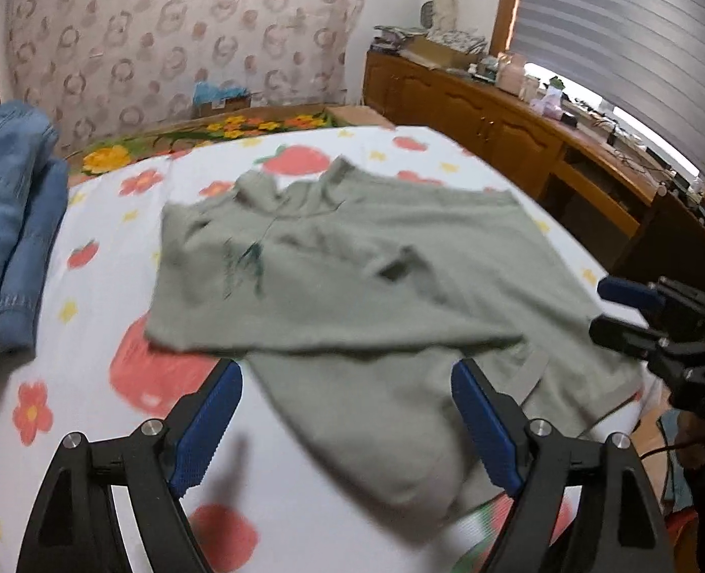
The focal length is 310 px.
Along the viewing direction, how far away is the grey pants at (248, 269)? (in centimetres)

18.6 centimetres

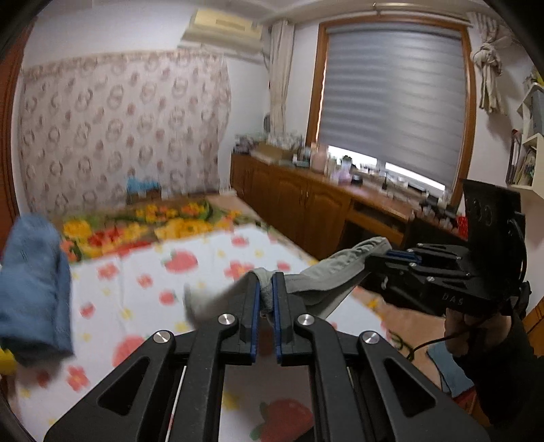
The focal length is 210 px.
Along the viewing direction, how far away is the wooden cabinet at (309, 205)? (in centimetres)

157.7 centimetres

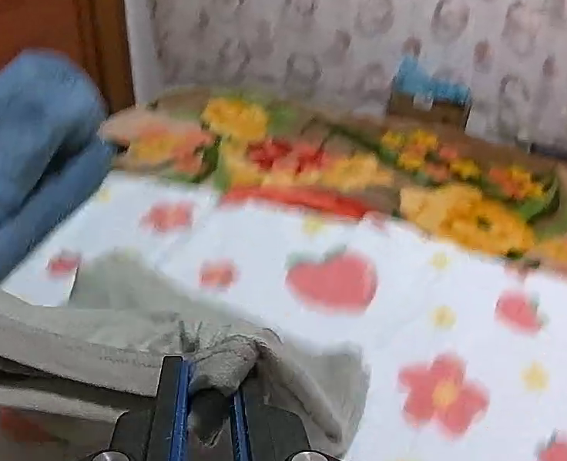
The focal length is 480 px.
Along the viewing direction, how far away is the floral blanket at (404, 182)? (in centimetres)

112.4 centimetres

